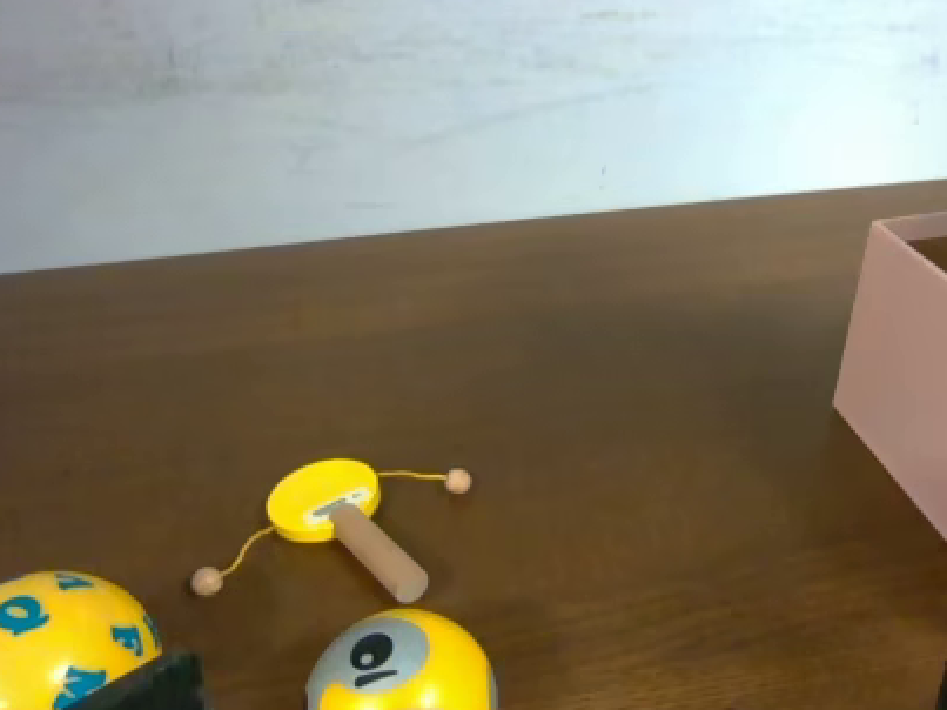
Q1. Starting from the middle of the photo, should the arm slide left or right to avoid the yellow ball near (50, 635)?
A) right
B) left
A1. A

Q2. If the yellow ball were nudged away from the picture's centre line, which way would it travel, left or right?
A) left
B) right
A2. A

